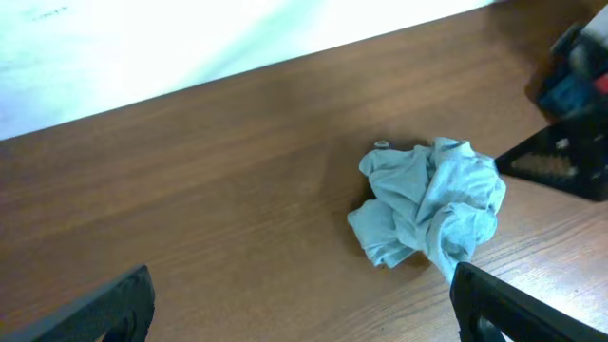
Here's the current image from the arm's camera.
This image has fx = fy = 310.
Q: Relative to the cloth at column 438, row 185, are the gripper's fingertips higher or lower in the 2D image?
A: Lower
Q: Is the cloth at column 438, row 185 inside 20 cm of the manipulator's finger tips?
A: No
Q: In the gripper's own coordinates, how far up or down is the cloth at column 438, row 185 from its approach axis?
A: Down by 9.5 cm
